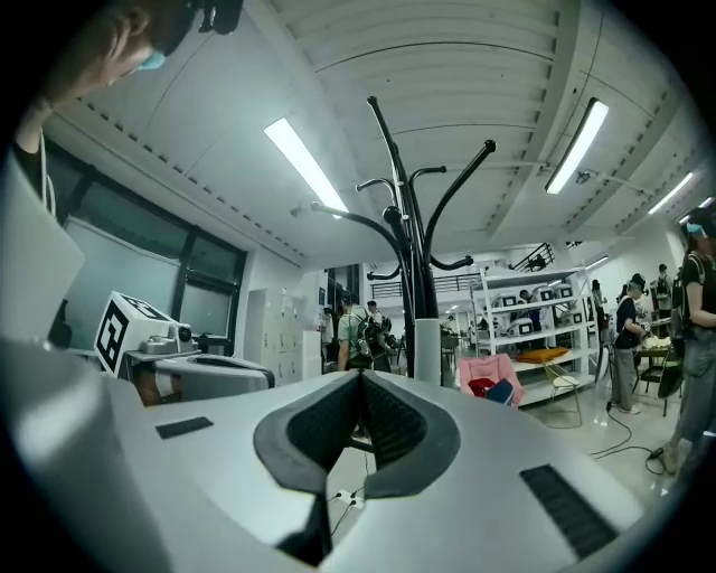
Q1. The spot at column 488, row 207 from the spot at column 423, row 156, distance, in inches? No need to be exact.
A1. About 55in

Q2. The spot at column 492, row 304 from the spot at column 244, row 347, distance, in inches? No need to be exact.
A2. About 149in

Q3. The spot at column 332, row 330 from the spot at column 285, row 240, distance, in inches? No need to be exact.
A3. About 91in

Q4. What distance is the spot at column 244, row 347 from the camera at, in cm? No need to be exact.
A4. About 211cm

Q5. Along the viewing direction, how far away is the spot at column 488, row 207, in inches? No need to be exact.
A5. About 79in

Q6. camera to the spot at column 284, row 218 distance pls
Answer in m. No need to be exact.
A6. About 2.37m

